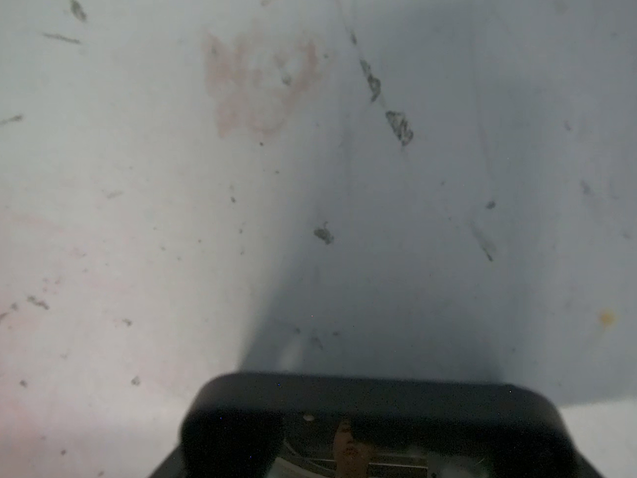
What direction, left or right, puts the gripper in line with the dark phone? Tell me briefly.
Left for the dark phone.

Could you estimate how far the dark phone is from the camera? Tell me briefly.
Roughly 3.4 inches from the viewpoint.

